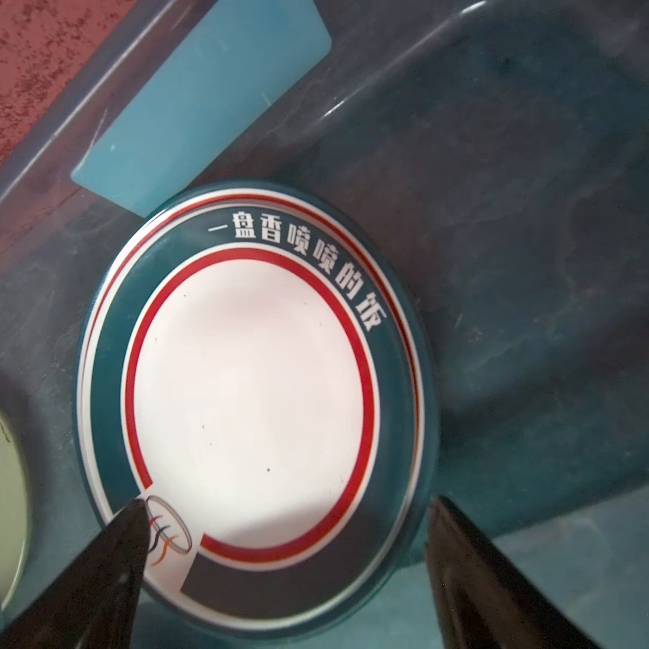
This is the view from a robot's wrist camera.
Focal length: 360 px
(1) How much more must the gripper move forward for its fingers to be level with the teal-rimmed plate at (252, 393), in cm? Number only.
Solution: 8.8
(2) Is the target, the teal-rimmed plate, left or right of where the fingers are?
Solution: left
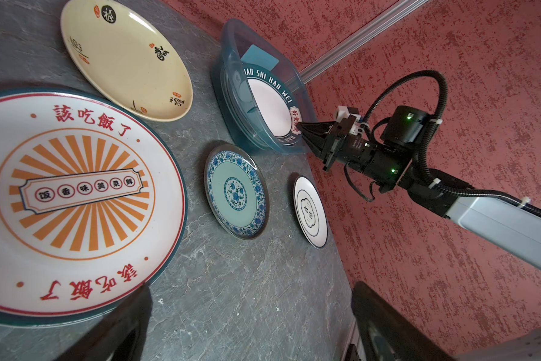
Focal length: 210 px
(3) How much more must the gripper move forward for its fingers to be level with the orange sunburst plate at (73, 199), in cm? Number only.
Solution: 8.9
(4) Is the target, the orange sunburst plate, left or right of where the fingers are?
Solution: left
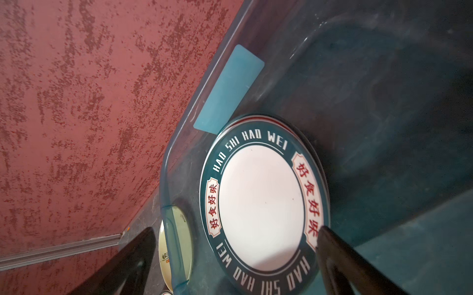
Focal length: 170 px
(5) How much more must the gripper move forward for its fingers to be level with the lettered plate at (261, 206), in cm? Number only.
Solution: 7.9
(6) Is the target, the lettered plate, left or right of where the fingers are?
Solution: right
